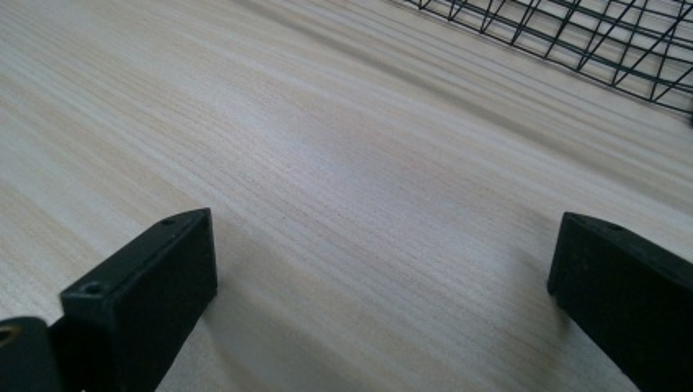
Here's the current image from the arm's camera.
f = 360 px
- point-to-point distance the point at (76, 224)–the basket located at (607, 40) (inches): 8.3
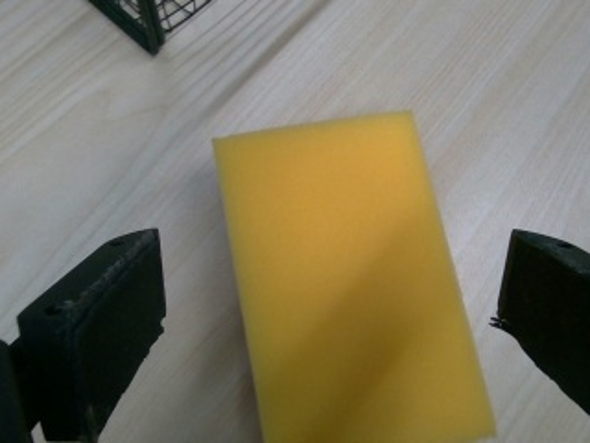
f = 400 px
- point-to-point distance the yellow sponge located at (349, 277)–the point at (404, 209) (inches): 1.2
